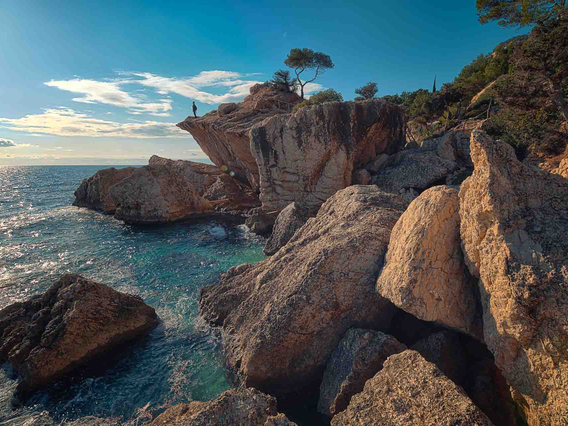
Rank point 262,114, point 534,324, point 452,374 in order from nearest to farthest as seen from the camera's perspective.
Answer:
point 534,324 → point 452,374 → point 262,114

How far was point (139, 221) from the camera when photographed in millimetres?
27033

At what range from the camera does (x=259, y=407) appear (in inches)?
208

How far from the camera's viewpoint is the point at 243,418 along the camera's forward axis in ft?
16.7

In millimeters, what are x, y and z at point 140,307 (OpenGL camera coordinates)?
(-5566, -3696, -11365)

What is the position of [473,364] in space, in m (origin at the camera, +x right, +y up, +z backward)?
(4.56, -3.64, -6.74)

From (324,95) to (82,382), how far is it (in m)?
35.0

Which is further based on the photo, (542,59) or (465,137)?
(465,137)

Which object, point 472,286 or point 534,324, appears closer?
point 534,324

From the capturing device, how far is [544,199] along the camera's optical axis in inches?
206

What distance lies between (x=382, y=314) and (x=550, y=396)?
12.4 feet

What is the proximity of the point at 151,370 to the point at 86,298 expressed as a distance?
3.30 m

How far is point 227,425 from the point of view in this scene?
4983mm

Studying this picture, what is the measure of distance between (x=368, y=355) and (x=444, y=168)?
56.1 feet

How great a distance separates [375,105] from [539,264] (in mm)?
19566

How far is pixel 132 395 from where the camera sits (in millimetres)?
8437

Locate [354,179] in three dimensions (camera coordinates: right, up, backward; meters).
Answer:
(5.64, 2.65, -22.63)

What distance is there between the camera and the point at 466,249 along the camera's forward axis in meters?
6.13

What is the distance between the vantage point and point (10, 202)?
148 feet

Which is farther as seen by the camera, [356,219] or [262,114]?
[262,114]

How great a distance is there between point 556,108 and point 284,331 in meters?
21.9

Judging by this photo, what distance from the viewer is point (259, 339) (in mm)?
7896

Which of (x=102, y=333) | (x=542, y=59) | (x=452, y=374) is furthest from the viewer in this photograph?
(x=542, y=59)
